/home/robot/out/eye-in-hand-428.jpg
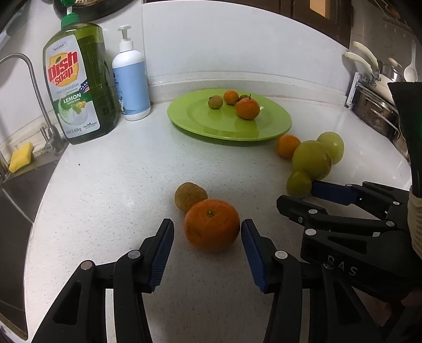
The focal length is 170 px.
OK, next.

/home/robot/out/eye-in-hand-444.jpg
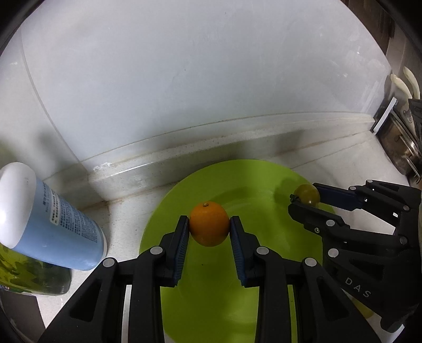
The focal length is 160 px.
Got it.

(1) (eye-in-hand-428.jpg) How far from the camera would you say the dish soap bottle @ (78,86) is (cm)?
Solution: 17.6 cm
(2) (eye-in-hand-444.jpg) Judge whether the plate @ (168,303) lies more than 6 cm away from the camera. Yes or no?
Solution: yes
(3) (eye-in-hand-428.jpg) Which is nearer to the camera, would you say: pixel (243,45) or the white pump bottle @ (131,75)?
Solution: the white pump bottle @ (131,75)
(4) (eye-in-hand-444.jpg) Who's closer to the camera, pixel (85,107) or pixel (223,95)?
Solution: pixel (85,107)
